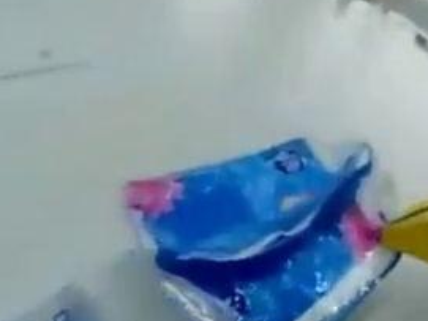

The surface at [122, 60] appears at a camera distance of 0.34 metres.
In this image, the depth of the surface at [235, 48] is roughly 0.44 metres.
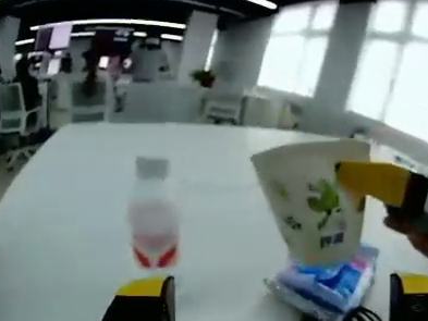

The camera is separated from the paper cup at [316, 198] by 0.14 metres.
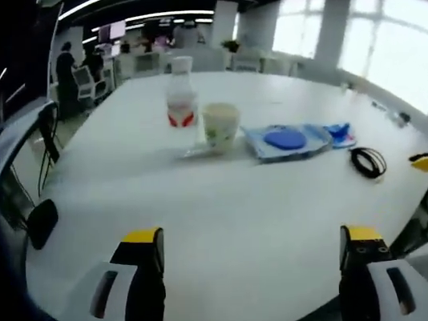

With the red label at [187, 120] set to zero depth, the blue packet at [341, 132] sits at 0.11 metres.
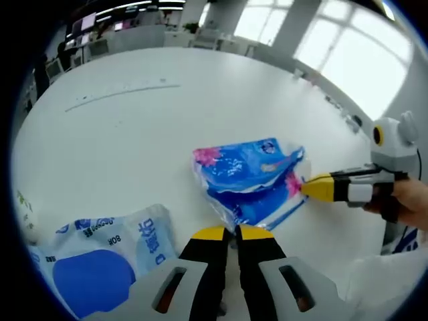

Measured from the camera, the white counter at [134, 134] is 0.16 metres away.
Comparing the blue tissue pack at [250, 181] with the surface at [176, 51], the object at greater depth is the surface at [176, 51].
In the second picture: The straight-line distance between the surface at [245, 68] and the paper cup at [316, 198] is 5.24 metres.
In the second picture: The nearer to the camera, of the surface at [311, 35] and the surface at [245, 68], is the surface at [311, 35].
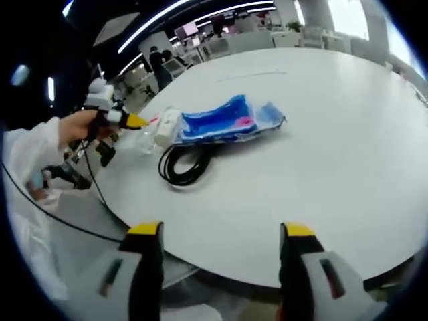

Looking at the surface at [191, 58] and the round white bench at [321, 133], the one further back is the surface at [191, 58].
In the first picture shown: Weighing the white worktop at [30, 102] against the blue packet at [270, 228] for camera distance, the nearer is the blue packet.
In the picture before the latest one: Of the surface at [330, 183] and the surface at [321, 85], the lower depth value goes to the surface at [330, 183].
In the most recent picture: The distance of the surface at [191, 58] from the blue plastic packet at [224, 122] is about 3.96 metres.
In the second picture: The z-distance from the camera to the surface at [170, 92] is 1.35 metres.
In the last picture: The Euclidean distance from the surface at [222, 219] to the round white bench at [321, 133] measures 0.22 metres.
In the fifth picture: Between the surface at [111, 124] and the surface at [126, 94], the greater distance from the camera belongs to the surface at [126, 94].
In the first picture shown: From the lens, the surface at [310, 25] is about 0.63 metres away.
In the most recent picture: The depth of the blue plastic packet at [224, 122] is 0.25 metres.
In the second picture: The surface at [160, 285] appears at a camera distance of 0.10 metres.
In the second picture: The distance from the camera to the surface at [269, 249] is 0.35 metres.
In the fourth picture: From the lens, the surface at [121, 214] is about 0.10 metres away.
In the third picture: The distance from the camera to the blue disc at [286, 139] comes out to 0.36 metres.
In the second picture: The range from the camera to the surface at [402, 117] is 1.86 metres.
